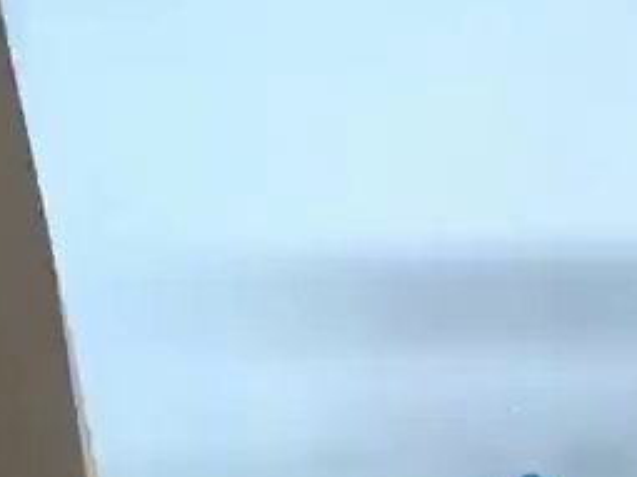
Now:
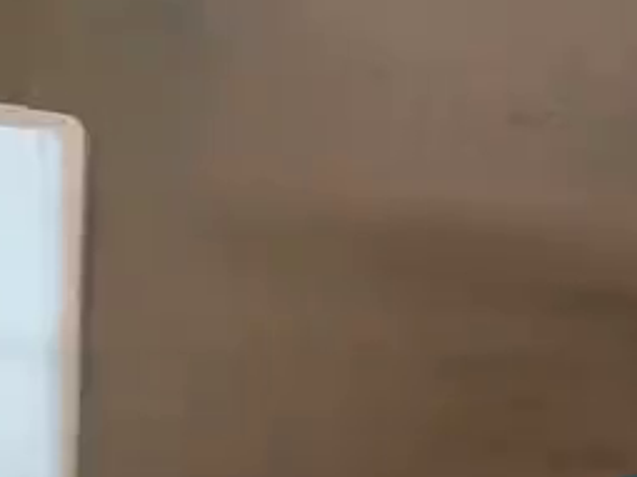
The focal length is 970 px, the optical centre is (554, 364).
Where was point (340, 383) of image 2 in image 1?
out of view
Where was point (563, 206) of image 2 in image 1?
out of view
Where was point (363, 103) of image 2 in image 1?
out of view
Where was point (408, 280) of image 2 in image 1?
out of view
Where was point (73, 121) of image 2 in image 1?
out of view
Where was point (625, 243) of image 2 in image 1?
out of view
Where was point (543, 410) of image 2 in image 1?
out of view
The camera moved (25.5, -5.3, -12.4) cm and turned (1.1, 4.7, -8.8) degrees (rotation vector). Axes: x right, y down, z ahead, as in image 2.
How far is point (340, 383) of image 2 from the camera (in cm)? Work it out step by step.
Match in image 1: out of view, so can't triangulate
Estimated depth ≈ 45.1 cm
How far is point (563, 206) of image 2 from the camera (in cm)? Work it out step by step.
Match in image 1: out of view, so can't triangulate
Estimated depth ≈ 43.3 cm
